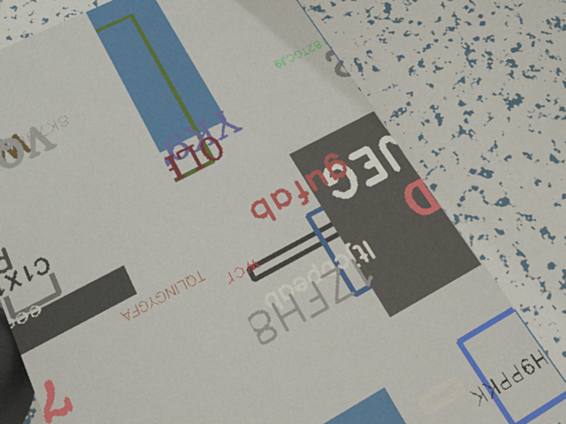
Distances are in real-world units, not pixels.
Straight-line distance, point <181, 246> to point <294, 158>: 51 mm.
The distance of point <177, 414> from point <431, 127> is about 143 mm.
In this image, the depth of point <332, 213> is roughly 192 mm.
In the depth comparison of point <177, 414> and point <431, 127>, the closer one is point <177, 414>.
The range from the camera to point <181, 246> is 190 mm.
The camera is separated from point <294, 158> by 200 mm.
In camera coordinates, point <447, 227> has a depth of 190 mm.
